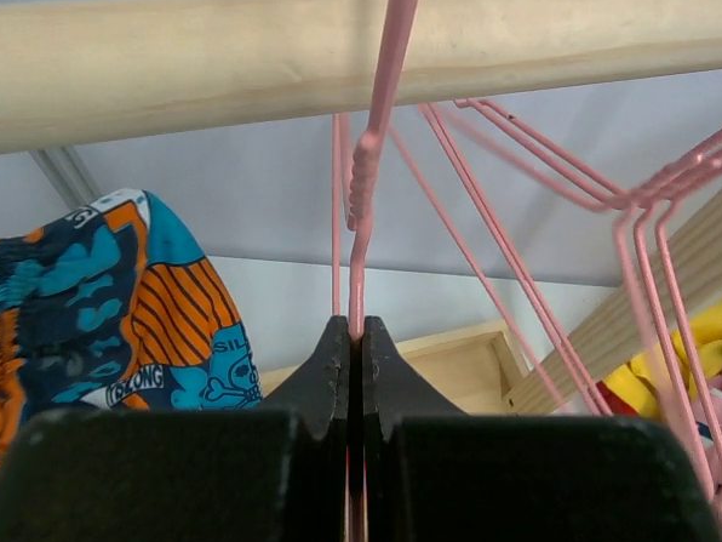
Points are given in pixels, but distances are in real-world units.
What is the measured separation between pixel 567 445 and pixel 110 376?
35.4cm

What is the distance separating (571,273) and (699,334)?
7.68 inches

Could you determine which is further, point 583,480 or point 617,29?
point 617,29

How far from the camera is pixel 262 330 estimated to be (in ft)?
2.223

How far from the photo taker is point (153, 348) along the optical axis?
359mm

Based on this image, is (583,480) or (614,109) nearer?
(583,480)

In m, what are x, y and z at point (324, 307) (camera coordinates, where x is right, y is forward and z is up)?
(-0.056, 0.704, -0.054)

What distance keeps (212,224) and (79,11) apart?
2.014 ft

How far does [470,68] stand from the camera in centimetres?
10.3

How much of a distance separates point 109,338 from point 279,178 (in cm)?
32.7

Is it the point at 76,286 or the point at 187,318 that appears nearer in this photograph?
the point at 76,286

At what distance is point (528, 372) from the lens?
0.561 meters

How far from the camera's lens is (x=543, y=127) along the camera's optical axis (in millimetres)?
495

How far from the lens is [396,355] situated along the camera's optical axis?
107mm

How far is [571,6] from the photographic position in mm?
104

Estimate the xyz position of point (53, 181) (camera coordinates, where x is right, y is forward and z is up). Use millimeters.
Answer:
(-378, 573, 111)

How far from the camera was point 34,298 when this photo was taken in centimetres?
24.2
